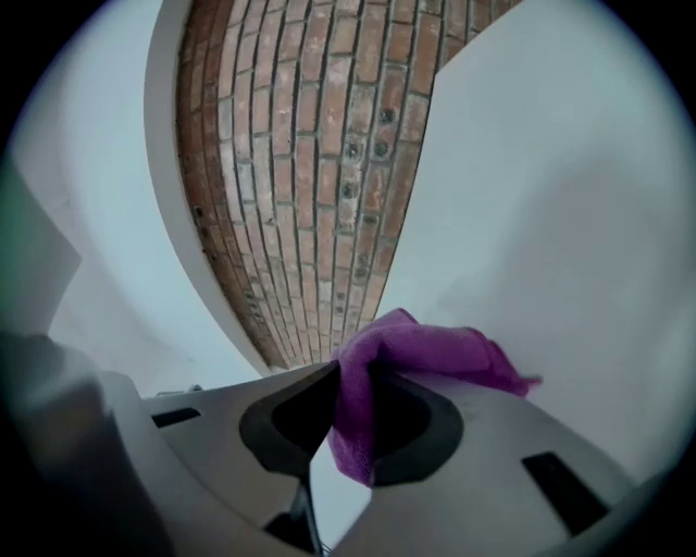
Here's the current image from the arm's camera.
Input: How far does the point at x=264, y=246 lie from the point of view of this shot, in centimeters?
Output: 50.4 centimeters
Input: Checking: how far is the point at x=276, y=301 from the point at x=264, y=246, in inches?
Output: 10.8 inches
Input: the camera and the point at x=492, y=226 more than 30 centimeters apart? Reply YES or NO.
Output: NO
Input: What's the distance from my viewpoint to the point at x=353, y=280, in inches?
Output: 22.0 inches
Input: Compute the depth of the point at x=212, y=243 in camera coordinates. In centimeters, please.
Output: 50.7 centimeters
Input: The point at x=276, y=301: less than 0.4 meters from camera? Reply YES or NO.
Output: NO
